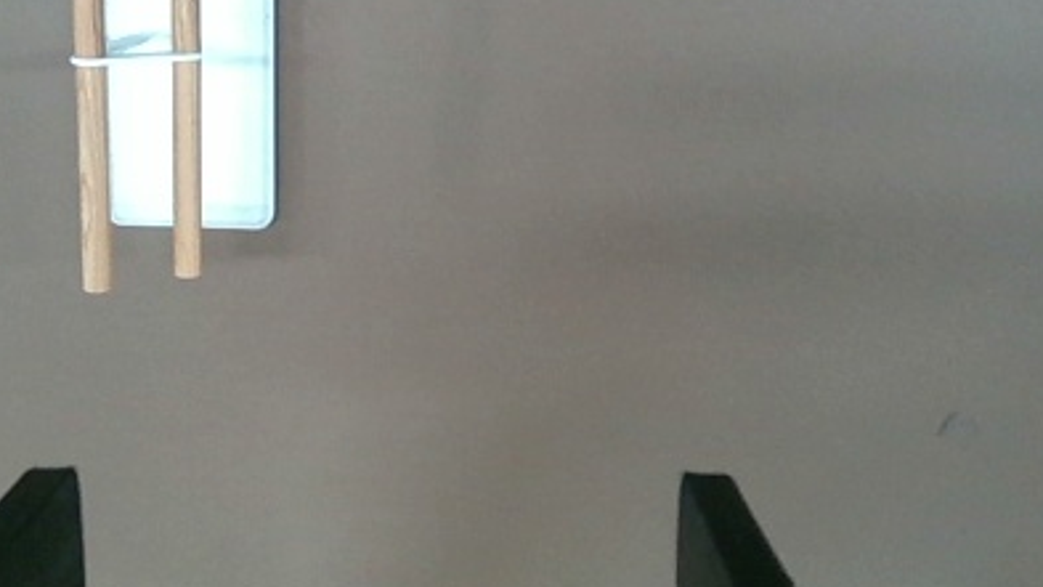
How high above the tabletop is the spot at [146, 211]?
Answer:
Its height is 20mm.
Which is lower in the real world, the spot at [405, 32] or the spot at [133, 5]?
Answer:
The spot at [405, 32] is lower.
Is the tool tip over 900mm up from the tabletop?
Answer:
no
